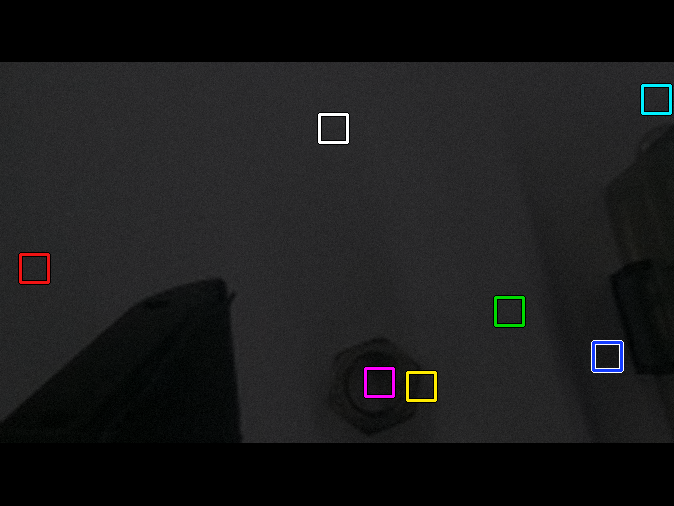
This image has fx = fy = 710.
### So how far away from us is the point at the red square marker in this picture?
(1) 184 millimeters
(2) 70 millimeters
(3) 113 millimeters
1

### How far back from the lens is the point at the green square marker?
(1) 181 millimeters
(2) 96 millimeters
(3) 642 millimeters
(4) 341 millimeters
1

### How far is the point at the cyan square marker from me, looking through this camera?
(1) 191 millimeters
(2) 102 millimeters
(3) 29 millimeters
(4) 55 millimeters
1

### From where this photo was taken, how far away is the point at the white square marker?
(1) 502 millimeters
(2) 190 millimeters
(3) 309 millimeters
2

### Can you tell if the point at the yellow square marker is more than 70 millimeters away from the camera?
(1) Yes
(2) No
1

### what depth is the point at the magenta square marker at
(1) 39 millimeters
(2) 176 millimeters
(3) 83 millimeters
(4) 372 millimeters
2

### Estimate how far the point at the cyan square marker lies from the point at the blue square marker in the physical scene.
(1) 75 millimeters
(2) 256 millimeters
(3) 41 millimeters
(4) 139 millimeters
1

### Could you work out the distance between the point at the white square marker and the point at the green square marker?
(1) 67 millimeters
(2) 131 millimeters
1

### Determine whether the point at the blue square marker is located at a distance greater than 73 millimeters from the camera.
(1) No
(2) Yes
2

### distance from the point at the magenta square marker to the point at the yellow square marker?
11 millimeters.

